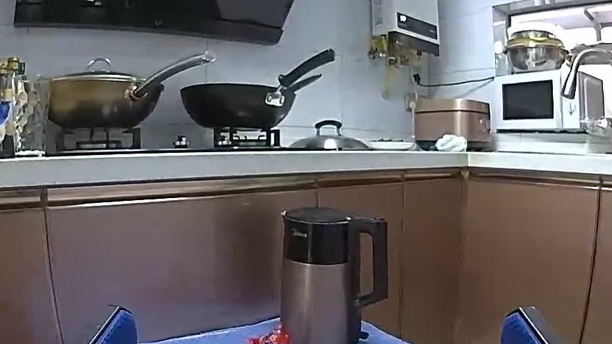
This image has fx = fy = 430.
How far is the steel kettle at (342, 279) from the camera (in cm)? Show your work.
True size ≈ 18.6 cm
Edge pixels: (281, 279), (387, 279)
Apparent size = 387 − 281 = 106 px
Distance = focal length × true size ÷ apparent size = 430 × 18.6 ÷ 106 = 75.5 cm
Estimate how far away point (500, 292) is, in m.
1.222
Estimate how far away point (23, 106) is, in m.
0.613
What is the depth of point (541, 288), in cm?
111.2
